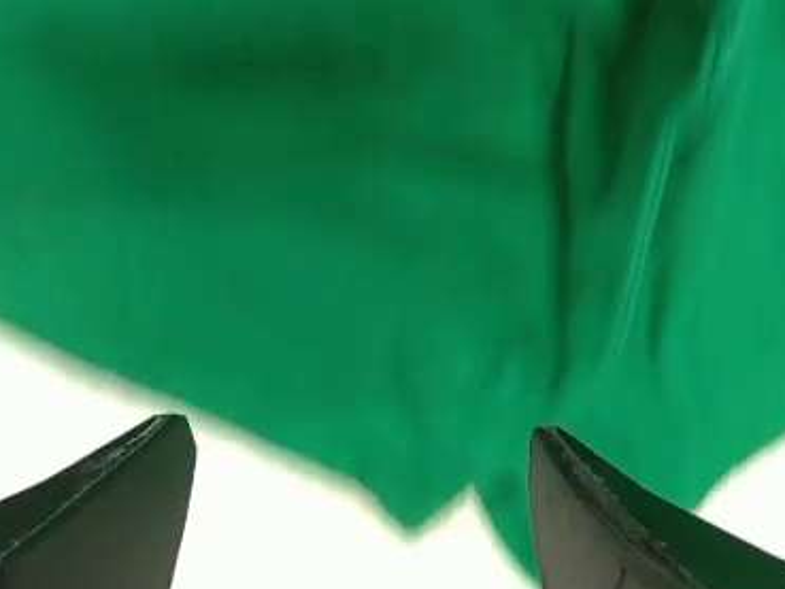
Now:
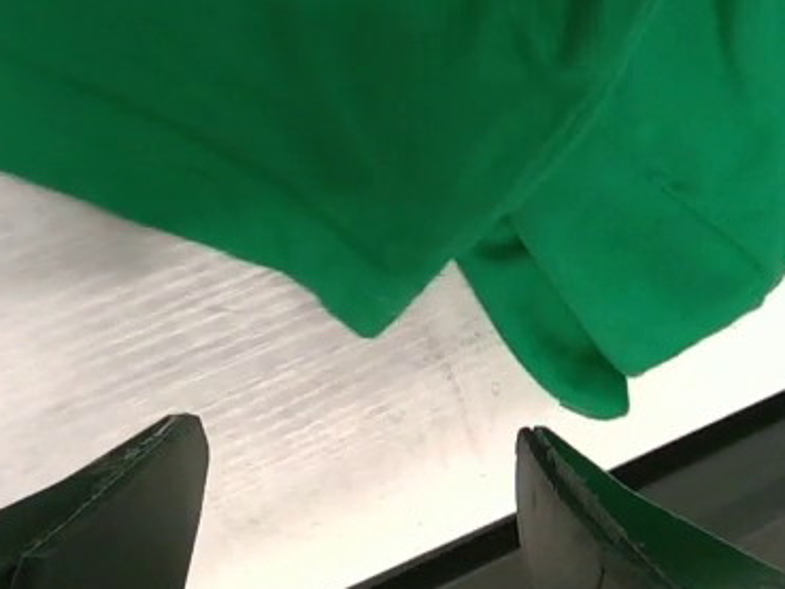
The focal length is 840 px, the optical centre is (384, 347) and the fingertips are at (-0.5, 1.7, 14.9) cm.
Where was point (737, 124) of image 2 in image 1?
[659, 414]
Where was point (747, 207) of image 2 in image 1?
[670, 463]
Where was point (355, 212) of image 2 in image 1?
[394, 419]
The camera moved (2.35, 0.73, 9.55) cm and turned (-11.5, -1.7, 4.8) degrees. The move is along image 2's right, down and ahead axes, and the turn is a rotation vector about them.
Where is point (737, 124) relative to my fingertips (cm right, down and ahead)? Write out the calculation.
Match in image 1: (659, 414)
Lens distortion: small
Corrected for the turn = (659, 414) rotated by (11.5, 1.7, -4.8) degrees = (687, 220)
Shift in y = 220 - 124 = 96 px
Pixels from centre = 220 - 347 = -127 px
Depth = (focal length × move down - pixels from centre × move ahead) / shift = (840 × 0.73 - (-127) × 9.55) / 96 = (613.2 - (-1212.85)) / 96 = 1826.05 / 96 = 19.0 cm
Right of the camera = (x - centre x) × depth / focal length = (737 - 384) × 19.0 / 840 = 8.0 cm
Down from the camera = (y - centre y) × depth / focal length = (124 - 347) × 19.0 / 840 = -5.0 cm
From the fingertips = (right, down, depth) - fingertips = (8.0, -5.0, 19.0) - (-0.5, 1.7, 14.9) = (8.5, -6.7, 4.1) cm
Would the fingertips close on that exact spot? no
